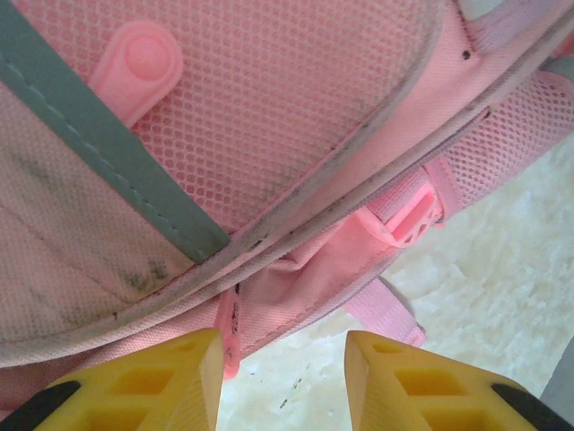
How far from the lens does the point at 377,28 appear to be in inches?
3.38

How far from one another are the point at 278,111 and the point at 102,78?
4.0 centimetres

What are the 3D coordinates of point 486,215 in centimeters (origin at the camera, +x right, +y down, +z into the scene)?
(13.6, -0.2, 23.2)

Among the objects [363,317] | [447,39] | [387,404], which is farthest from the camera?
[363,317]

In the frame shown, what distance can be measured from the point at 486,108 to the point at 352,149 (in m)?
0.062

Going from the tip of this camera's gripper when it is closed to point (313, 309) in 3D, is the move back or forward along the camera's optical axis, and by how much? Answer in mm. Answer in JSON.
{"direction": "forward", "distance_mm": 44}

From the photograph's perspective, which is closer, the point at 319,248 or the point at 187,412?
the point at 187,412

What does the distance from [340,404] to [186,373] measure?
18.5cm

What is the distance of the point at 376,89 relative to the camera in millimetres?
91

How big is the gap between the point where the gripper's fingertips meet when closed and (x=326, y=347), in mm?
117

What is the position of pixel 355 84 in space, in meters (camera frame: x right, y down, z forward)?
(0.019, -0.034, 0.090)

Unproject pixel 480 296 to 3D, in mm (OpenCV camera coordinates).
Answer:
(146, 57, 257)

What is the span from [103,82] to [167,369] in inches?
2.39

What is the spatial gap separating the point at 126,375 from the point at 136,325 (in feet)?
0.079

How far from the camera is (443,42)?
10.7cm

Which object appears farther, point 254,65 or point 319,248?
point 319,248

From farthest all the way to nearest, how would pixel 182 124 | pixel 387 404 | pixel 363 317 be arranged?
pixel 363 317 → pixel 182 124 → pixel 387 404

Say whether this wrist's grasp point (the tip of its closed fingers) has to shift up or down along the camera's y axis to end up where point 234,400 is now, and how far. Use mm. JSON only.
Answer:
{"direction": "down", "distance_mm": 61}

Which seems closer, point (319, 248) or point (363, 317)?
point (319, 248)

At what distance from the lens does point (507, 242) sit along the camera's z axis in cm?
25.2

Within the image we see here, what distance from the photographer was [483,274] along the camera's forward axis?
25.1 centimetres

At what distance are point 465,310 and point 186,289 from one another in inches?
9.07

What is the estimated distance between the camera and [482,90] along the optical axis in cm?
11.9

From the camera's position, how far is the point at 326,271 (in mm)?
144

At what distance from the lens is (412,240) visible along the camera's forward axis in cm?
15.0

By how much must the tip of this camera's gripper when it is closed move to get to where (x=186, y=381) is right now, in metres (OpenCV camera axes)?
(-0.018, -0.004, -0.029)

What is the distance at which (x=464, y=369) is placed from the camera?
0.069m
